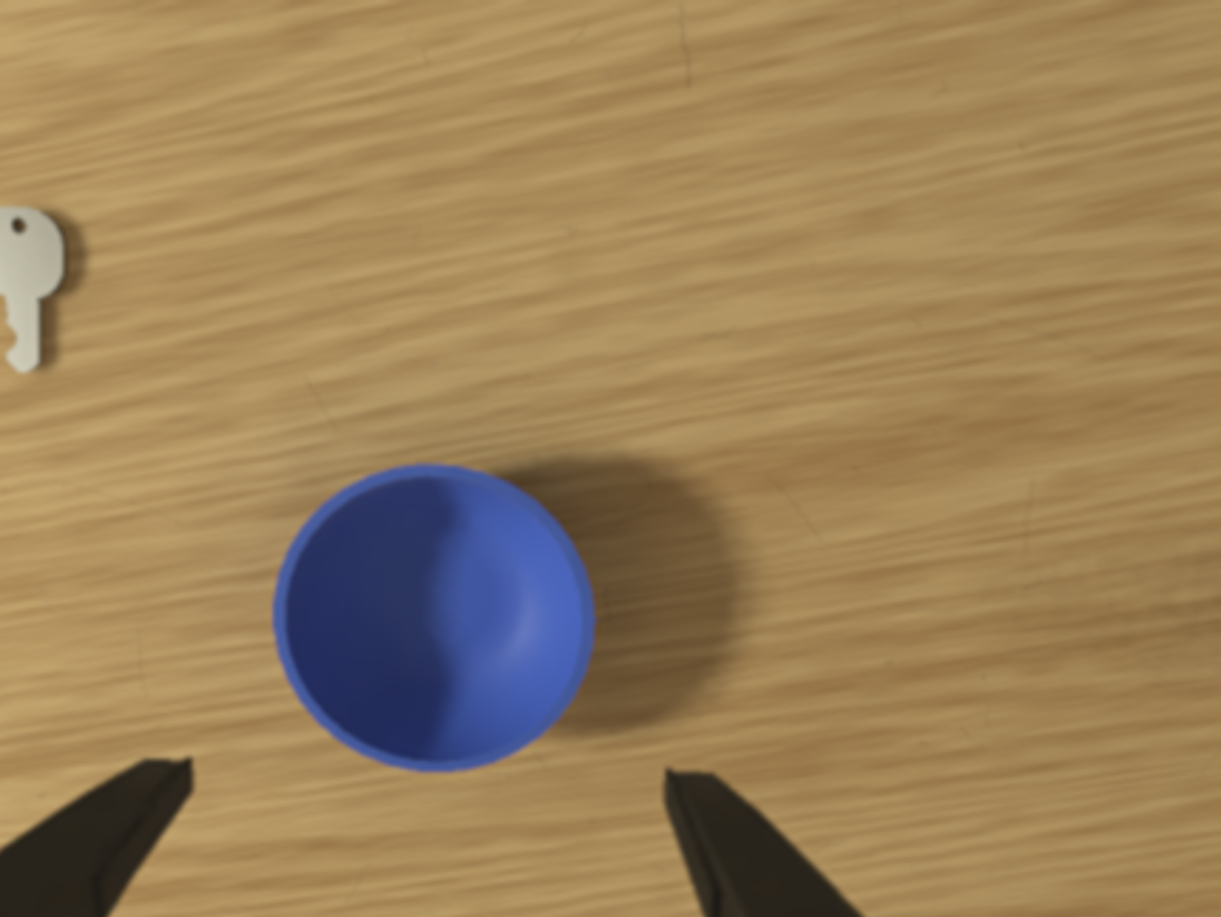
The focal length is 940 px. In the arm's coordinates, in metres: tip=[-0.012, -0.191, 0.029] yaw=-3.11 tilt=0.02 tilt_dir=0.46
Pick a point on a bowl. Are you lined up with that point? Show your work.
Bowl: pixel (433, 617)
Spot straight below the gripper: (469, 585)
Gap right in the image ≈ -0.009 m
Gap up in the image ≈ -0.010 m
Image right, in the arm's axes = (cos(yaw), sin(yaw)) = (cos(-3.11), sin(-3.11)) = (-1.000, -0.032)
Image up, in the arm's axes = (-sin(yaw), cos(yaw)) = (0.032, -1.000)
Move = gap right * image right + gap up * image up = -0.009 * (-1.000, -0.032) + (-0.010) * (0.032, -1.000) = (0.009, 0.010) m
New position = tip + move = (-0.012, -0.191) + (0.009, 0.010) = (-0.003, -0.181) m
Length of the move = sqrt(0.009^2 + 0.010^2) = 0.013 m
Lined up (within 0.02 m)? 0.013 < 0.02, so yes
